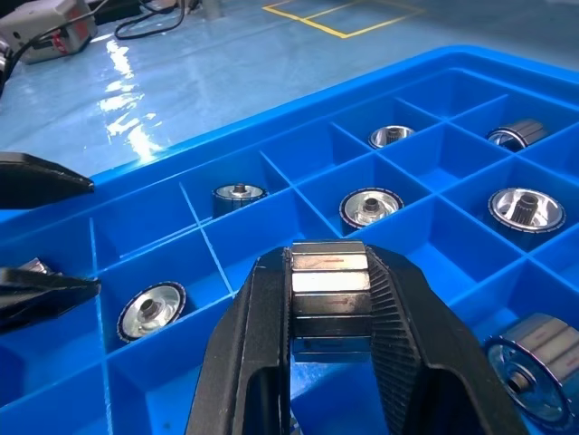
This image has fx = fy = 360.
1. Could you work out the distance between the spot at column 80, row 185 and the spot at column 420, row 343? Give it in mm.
Around 169 millimeters
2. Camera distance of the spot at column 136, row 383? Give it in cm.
Around 15.7 centimeters
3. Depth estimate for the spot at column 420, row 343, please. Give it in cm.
Around 6.1 centimeters
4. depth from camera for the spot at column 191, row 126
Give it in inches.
Around 16.6 inches
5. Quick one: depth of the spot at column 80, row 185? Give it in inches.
Around 6.8 inches
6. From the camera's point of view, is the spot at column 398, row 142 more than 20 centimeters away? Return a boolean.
True
